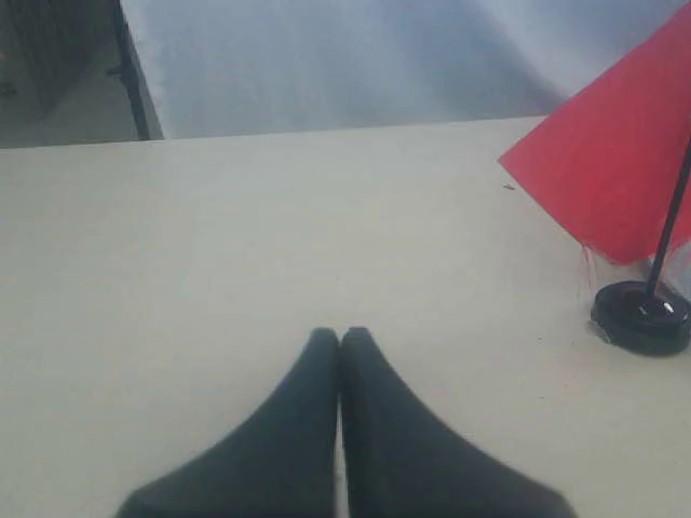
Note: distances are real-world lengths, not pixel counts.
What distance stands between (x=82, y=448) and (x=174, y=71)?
72.7cm

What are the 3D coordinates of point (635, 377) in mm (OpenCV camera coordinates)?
(189, 92, 348)

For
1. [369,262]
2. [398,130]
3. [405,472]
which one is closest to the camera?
[405,472]

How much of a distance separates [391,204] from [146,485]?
13.37 inches

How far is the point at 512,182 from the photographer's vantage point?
57.9cm

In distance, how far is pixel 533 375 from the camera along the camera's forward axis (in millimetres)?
349

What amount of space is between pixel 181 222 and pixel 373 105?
55.6cm

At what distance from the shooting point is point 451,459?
0.217 ft

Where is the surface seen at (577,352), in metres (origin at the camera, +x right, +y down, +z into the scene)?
(0.160, 0.080, 0.366)

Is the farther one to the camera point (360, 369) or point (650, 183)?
point (650, 183)

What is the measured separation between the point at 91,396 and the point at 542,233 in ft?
1.279

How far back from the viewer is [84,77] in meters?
2.431

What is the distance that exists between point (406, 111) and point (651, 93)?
0.681 meters

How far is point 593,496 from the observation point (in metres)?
0.279

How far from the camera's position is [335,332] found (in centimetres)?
37.9

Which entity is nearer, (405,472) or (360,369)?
(405,472)

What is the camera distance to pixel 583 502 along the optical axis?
27.7 centimetres

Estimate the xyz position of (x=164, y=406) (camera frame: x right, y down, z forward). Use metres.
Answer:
(-0.110, 0.105, 0.329)

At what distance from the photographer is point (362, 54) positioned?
0.929 meters

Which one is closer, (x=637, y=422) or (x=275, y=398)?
(x=275, y=398)

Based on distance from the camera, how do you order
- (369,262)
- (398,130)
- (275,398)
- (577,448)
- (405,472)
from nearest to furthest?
(405,472)
(275,398)
(577,448)
(369,262)
(398,130)

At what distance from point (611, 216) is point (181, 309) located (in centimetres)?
32.1

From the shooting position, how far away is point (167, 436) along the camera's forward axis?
311 millimetres
